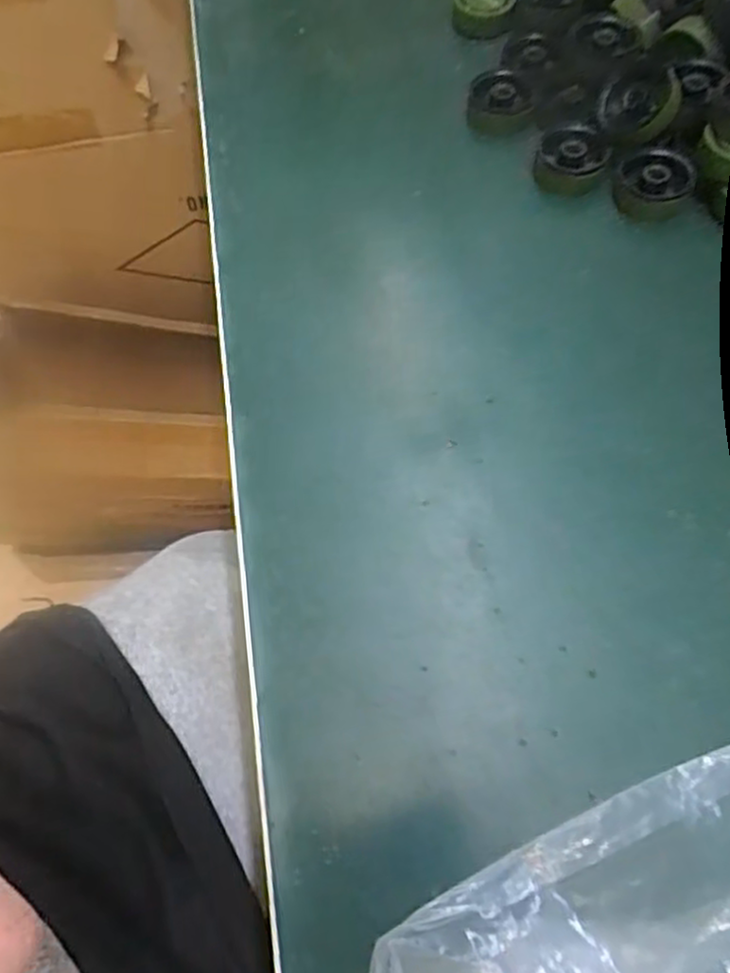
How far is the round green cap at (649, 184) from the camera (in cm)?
25.0
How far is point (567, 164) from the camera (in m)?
0.253
